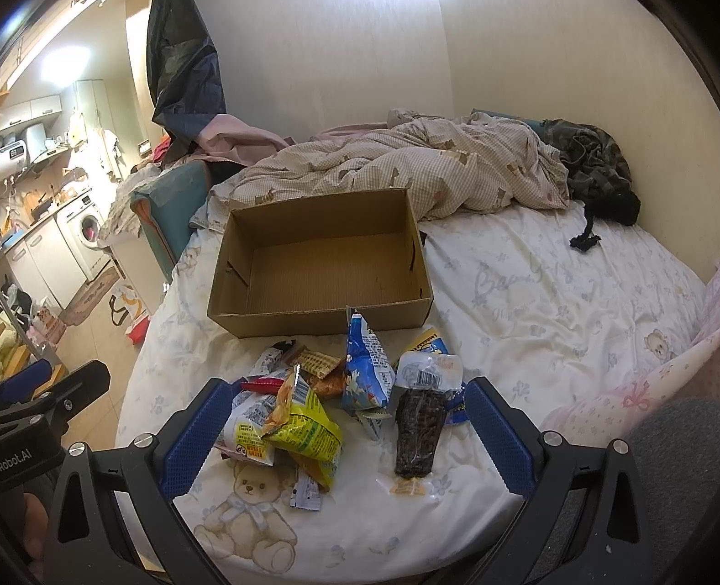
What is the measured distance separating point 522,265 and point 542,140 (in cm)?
79.5

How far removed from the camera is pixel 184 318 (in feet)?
1.43

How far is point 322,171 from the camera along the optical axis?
775 mm

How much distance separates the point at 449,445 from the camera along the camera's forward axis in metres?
0.24

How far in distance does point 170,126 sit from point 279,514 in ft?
3.91

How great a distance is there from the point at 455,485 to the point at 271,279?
0.39m

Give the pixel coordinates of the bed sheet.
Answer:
[543,307]

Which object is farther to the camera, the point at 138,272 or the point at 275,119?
the point at 275,119

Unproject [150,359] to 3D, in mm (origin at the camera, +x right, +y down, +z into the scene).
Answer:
(-357, 112, 374)

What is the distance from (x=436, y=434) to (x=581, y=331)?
10.11 inches

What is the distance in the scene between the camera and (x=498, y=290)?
40.2 centimetres

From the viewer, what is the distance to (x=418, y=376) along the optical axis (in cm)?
27.6

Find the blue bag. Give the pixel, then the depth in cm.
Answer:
[365,362], 24.9 cm

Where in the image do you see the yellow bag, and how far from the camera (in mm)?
(305,425), 202 mm

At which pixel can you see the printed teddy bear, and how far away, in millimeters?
(249, 512), 195 millimeters

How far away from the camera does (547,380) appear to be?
27.0 cm

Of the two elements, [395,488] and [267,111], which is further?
[267,111]

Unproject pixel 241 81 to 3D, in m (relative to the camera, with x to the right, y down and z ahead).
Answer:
(-0.708, -1.302, 1.254)

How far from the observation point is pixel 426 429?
0.24 meters

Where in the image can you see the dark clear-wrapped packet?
[420,425]

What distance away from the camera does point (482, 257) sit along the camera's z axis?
0.47 m

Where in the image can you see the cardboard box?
(314, 311)

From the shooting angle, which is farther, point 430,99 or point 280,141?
point 430,99
